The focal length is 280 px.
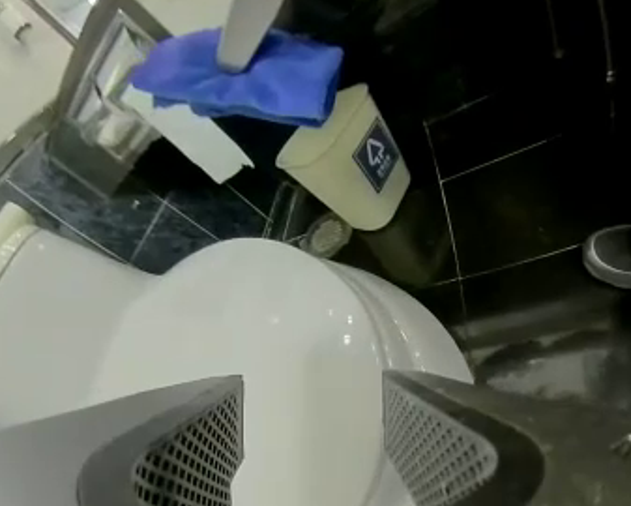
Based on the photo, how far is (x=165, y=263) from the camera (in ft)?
2.596

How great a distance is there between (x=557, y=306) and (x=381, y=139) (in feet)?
1.724

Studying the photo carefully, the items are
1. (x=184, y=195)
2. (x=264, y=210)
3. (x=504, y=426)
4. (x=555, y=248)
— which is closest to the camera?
(x=504, y=426)

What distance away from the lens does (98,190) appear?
2.152ft

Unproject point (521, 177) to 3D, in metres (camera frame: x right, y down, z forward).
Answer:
(0.488, -0.174, 0.567)

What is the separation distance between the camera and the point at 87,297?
0.440 m

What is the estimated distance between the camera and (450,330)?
1.735ft

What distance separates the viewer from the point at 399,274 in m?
0.671

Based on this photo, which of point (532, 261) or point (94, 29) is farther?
point (532, 261)

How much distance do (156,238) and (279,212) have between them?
0.556 metres

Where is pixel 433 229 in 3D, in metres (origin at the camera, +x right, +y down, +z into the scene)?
(0.293, -0.056, 0.669)

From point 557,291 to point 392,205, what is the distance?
0.447 metres

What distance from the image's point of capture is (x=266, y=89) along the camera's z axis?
192 mm

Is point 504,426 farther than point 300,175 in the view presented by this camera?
No

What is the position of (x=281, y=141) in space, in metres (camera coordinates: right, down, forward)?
(-0.094, -0.308, 0.743)

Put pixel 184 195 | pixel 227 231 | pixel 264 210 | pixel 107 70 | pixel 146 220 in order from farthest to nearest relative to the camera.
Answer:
pixel 264 210 → pixel 227 231 → pixel 184 195 → pixel 146 220 → pixel 107 70

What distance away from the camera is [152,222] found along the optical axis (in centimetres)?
78.1

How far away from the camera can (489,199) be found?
60.2cm

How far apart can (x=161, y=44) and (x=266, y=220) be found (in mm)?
1015

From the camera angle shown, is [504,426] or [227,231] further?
[227,231]

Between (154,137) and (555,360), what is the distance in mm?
846

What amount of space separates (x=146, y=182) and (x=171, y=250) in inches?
8.89

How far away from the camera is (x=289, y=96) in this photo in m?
0.192
